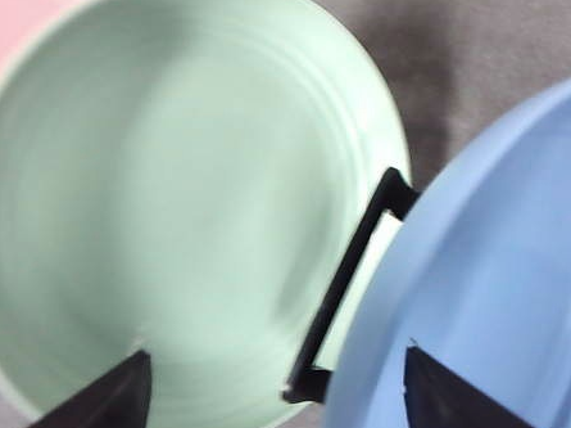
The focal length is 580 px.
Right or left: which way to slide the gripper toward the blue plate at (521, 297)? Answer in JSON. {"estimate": "right"}
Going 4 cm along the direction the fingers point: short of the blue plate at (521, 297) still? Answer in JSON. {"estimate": true}
